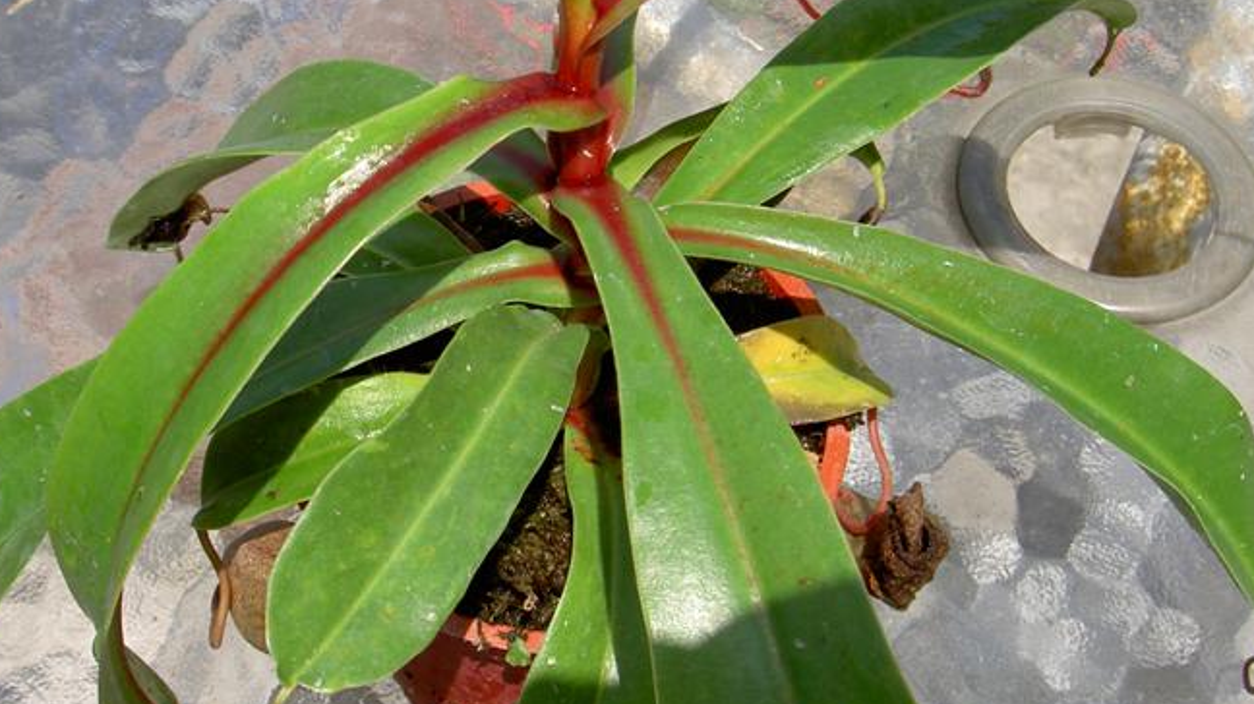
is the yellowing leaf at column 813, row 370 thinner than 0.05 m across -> Yes
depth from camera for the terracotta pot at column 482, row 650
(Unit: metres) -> 0.554 m
